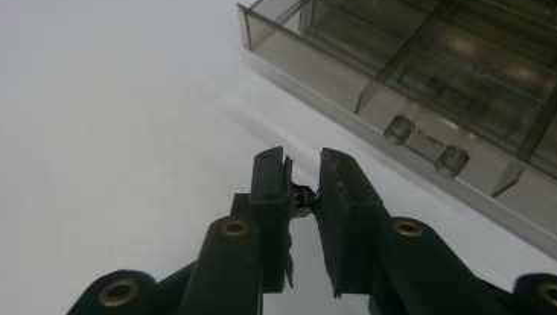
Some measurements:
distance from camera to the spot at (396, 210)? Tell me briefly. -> 18.1cm, roughly.
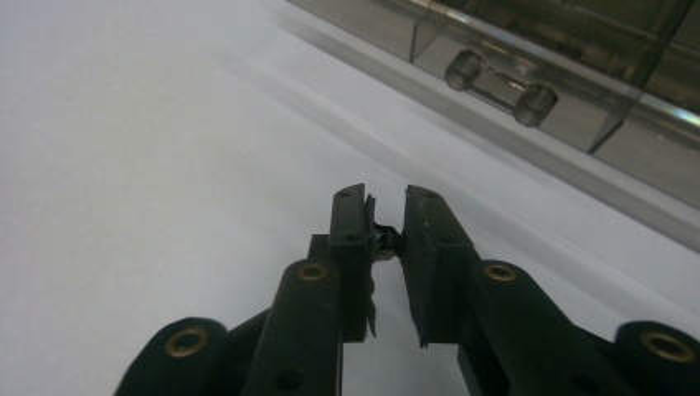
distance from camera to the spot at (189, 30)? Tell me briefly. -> 20.2cm, roughly.
